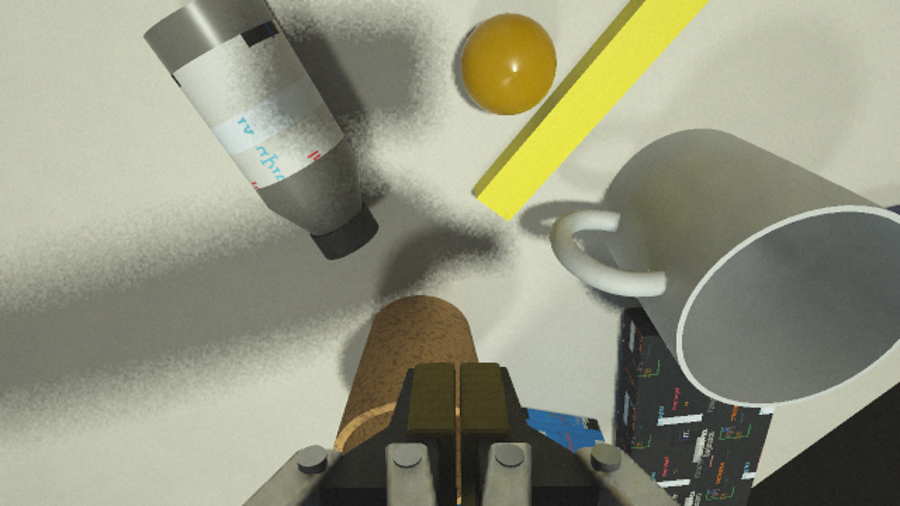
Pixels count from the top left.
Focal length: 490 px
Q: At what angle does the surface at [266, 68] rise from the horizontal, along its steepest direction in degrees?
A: 45°
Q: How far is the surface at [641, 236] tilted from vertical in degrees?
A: 1°
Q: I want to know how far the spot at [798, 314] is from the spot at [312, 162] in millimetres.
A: 224 mm
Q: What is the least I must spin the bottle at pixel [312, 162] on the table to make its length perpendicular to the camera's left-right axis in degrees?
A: 22°
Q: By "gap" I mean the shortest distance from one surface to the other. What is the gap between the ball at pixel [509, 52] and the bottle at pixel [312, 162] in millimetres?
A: 56 mm
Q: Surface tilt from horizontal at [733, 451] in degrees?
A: 0°
